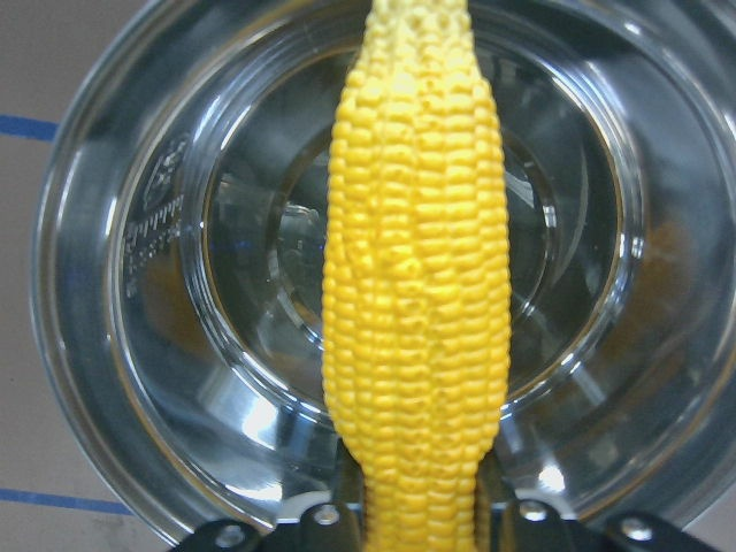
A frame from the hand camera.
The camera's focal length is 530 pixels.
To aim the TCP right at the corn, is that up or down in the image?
up
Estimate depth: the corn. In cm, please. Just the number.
11.7
